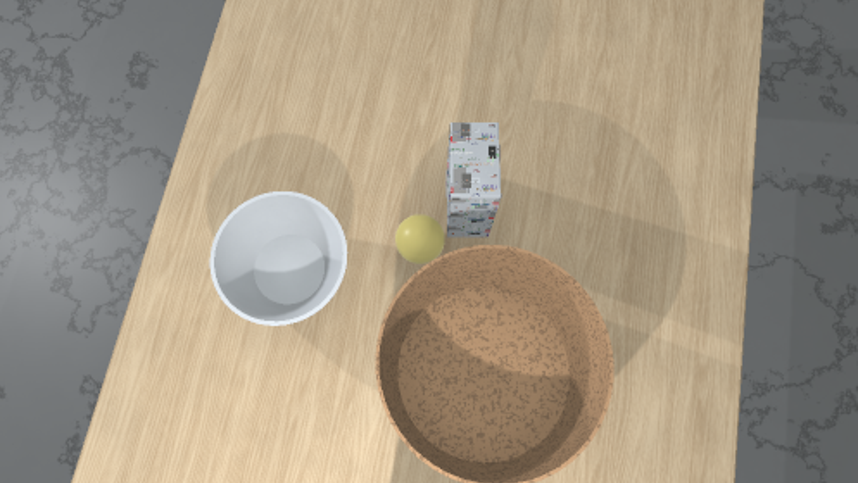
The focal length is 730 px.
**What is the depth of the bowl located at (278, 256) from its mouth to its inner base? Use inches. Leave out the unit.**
2.5

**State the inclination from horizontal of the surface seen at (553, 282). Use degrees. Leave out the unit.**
87

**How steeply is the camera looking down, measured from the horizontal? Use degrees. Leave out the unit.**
76

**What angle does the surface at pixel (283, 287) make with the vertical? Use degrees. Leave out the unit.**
90

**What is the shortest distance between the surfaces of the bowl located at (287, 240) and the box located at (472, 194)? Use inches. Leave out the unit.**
4.5

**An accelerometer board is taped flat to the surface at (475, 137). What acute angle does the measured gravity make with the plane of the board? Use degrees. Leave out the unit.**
90

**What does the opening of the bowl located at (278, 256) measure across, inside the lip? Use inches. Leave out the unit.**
5.5

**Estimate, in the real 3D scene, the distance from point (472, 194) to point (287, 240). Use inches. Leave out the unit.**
10.3

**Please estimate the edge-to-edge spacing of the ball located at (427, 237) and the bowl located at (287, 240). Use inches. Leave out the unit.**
2.4

